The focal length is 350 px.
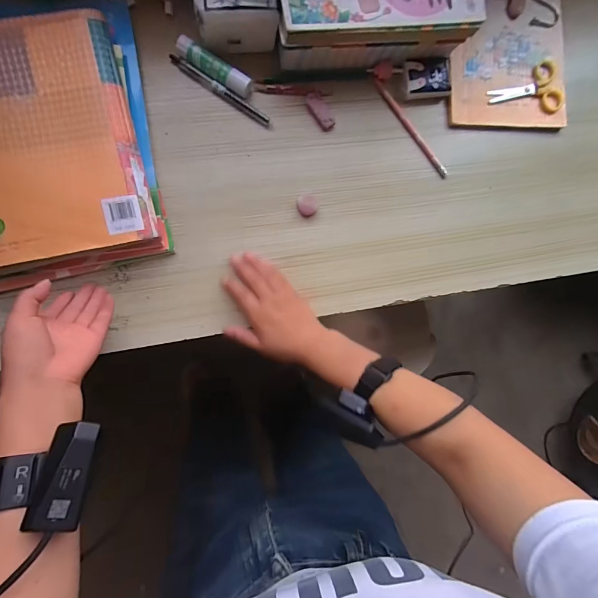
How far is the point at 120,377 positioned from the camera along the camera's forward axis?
0.535 m

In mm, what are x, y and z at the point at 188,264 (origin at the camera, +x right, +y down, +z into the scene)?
(-143, -44, 445)

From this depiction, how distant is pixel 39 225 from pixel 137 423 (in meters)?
0.319

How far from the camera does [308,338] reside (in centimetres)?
40.6

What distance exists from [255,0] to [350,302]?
0.373 metres

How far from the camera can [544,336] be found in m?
1.232

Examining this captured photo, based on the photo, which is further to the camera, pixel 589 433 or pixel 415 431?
pixel 589 433

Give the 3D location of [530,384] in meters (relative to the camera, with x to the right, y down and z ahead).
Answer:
(0.881, 0.326, 1.313)

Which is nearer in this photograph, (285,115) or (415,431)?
(415,431)

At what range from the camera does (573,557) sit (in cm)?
19.3

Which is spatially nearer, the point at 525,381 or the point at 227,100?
the point at 227,100

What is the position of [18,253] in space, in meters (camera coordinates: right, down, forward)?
(-0.308, -0.050, 0.379)

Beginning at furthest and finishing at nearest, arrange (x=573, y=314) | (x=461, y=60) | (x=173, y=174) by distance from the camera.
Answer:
(x=573, y=314) > (x=461, y=60) > (x=173, y=174)

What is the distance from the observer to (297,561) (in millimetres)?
346

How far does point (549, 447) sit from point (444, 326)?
611 millimetres

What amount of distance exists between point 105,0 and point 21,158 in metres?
0.220

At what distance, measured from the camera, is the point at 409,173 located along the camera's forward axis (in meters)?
0.496

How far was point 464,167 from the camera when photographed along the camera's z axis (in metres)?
0.501

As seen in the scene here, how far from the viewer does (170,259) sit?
0.437 meters

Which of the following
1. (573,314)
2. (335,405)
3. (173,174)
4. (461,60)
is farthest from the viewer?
(573,314)

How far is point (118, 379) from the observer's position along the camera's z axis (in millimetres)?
533

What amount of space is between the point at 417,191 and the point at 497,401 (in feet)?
3.855

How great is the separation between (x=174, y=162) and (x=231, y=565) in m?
0.467
